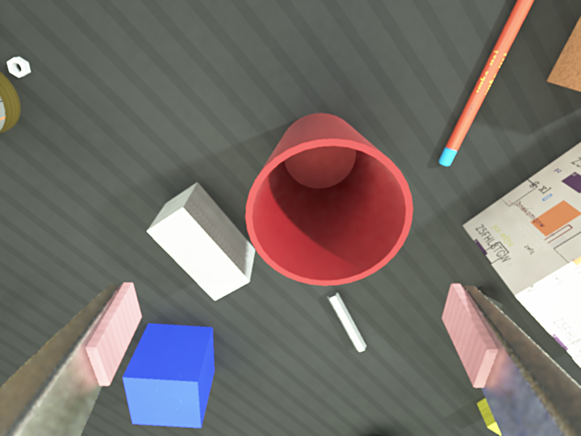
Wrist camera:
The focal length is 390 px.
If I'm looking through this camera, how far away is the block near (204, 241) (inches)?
About 9.8 inches from the camera.
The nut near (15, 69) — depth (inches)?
9.3 inches.
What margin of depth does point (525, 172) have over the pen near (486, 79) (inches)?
It's 1.4 inches farther away.
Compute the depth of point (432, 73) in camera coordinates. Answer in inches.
About 9.2 inches.
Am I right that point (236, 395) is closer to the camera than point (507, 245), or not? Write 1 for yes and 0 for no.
0
